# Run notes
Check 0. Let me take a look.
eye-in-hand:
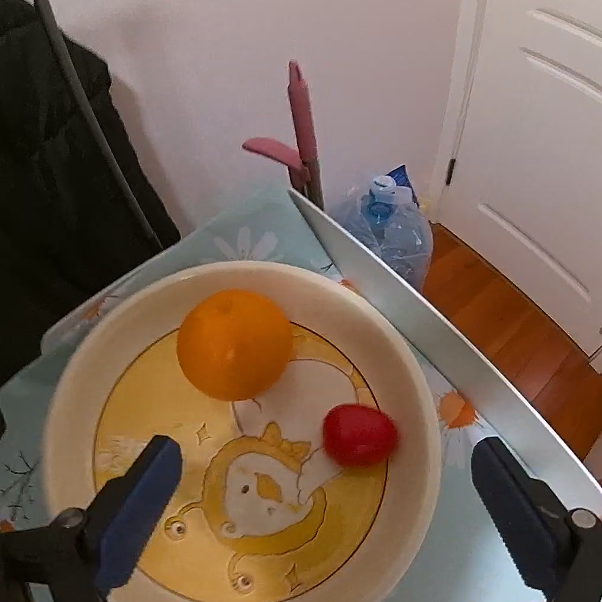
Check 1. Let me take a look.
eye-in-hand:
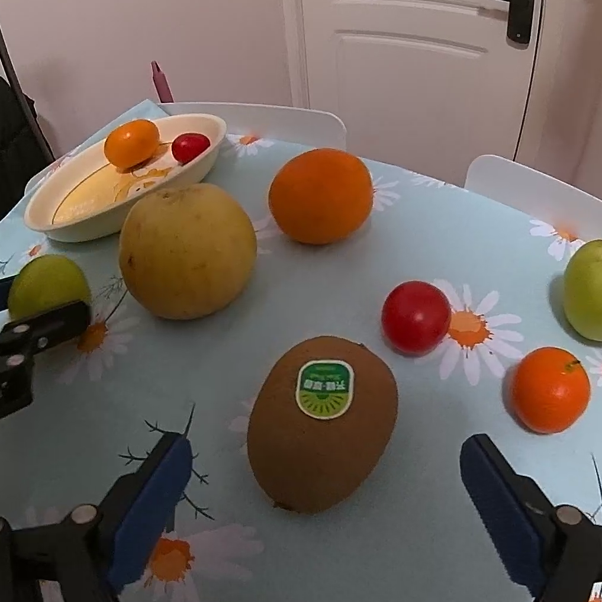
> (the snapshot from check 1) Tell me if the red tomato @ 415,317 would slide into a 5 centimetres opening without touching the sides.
yes
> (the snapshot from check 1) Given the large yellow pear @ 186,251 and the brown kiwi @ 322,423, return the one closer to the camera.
brown kiwi
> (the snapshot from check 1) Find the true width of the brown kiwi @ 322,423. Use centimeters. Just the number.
4.6
